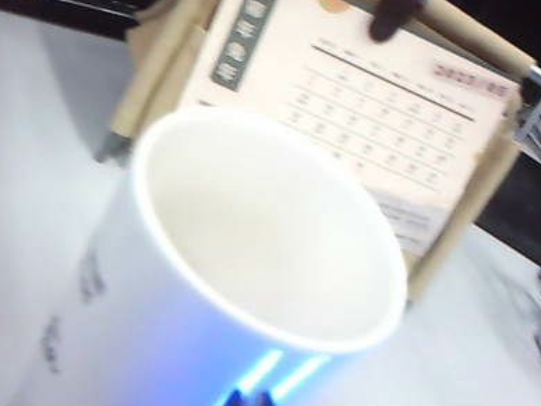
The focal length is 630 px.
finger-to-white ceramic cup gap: 13 centimetres.
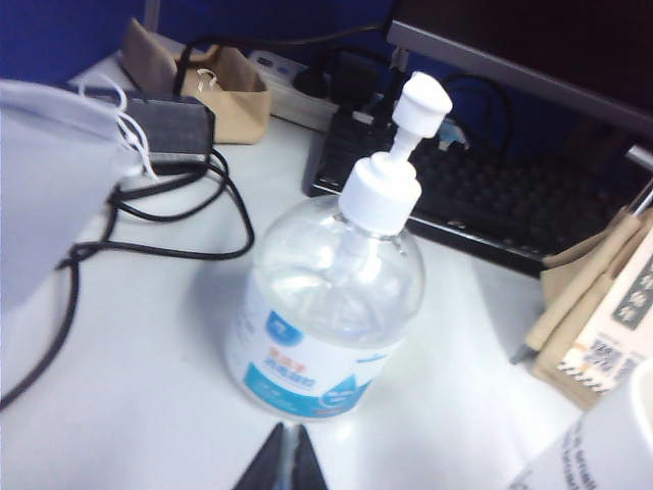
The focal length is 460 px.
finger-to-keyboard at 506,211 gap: 37 centimetres.
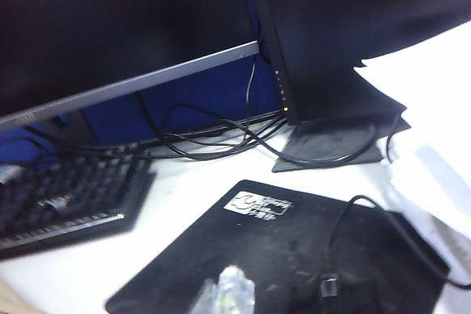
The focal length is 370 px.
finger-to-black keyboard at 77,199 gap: 40 centimetres.
